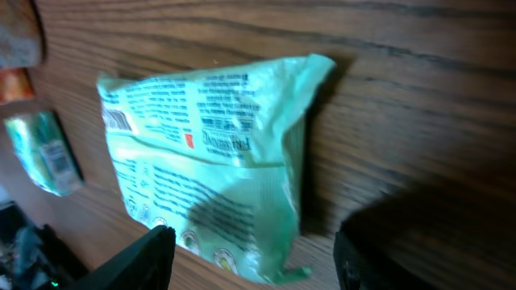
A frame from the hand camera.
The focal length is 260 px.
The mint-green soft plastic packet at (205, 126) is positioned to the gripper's left.
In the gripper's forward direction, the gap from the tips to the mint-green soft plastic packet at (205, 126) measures 1.6cm.
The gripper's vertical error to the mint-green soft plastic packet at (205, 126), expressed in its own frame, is 3.8cm up.
